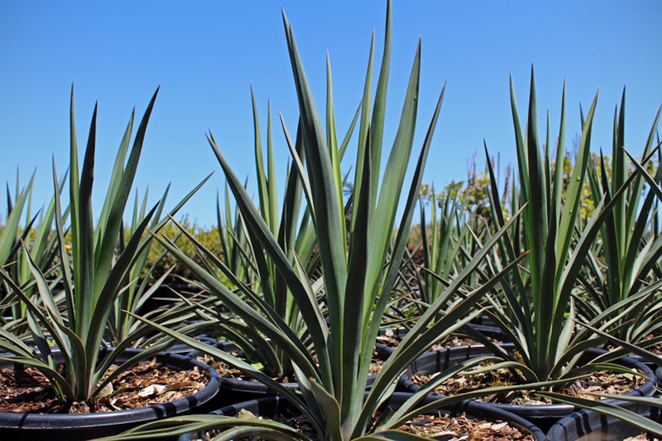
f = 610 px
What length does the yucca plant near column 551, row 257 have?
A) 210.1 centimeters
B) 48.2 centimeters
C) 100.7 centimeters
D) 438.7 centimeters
B) 48.2 centimeters
